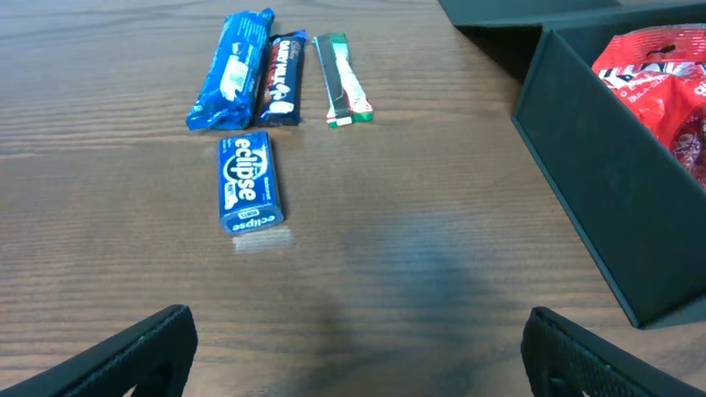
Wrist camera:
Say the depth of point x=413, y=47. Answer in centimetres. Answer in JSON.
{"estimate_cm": 37.7}

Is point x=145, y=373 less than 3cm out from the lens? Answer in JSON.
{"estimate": false}

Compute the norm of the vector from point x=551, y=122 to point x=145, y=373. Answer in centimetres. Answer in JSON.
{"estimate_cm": 26.7}

